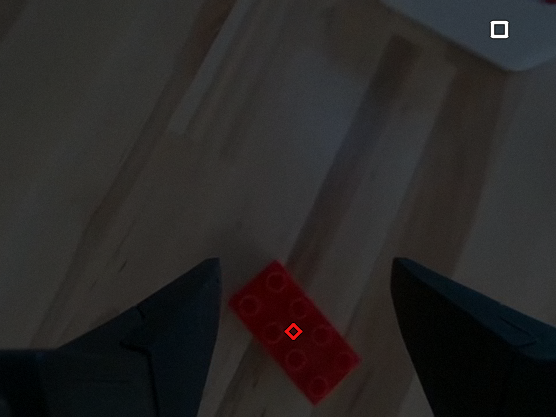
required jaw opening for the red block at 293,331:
1.2in
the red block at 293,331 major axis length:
2.5in
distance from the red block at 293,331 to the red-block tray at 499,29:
7.5in
